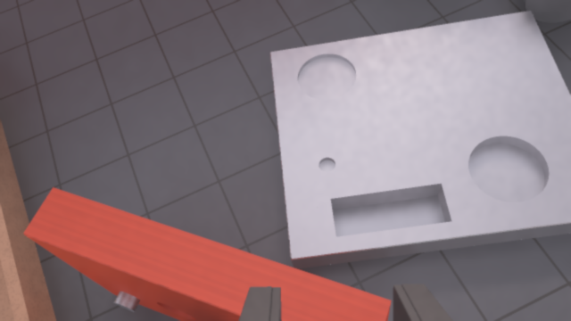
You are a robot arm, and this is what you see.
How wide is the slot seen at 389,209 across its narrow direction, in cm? 2.4
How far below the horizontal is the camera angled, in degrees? 59
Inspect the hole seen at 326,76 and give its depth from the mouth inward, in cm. 0.3
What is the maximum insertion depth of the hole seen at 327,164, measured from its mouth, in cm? 0.3
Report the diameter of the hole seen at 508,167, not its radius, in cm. 4.4
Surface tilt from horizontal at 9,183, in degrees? 90
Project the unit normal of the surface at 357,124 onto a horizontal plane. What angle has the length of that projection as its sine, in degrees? 0
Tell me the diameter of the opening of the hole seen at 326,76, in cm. 4.0
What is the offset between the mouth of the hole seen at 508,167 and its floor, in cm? 0.8
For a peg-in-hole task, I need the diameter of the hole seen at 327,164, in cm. 1.0
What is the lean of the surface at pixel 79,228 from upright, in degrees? 90
